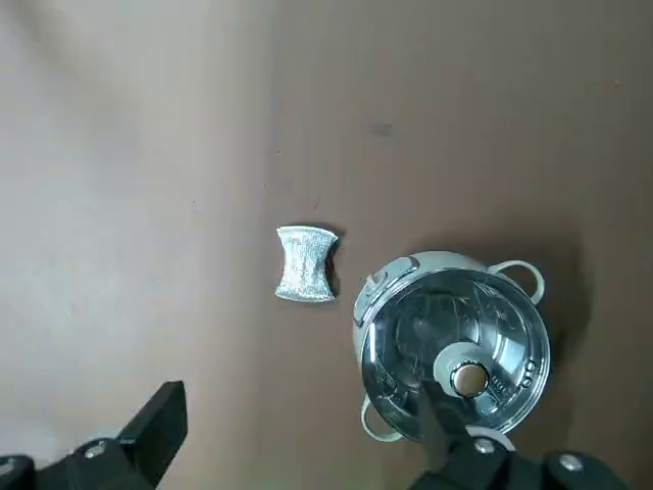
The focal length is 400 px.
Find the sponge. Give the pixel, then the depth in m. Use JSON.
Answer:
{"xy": [306, 265], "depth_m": 0.621}

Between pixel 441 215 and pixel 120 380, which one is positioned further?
pixel 120 380

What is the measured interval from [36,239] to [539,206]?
2.642 ft

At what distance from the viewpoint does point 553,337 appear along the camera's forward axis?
635mm

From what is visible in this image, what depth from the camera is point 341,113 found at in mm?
602

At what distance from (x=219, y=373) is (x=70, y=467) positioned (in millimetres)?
602

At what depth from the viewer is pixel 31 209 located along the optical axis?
2.074 ft

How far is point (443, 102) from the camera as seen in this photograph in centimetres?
59.6

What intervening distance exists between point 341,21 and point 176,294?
0.496 m

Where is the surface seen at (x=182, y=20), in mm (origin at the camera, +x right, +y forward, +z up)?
(-220, 591, 341)

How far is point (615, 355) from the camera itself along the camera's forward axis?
0.636m

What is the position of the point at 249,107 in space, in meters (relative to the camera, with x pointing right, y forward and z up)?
(-0.120, 0.604, 0.213)

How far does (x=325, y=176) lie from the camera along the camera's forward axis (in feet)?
2.014

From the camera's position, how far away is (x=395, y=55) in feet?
1.933

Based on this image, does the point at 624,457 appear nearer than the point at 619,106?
No

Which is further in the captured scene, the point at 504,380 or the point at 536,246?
the point at 536,246

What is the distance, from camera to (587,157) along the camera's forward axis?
1.967 ft

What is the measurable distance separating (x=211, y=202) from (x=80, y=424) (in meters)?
0.451
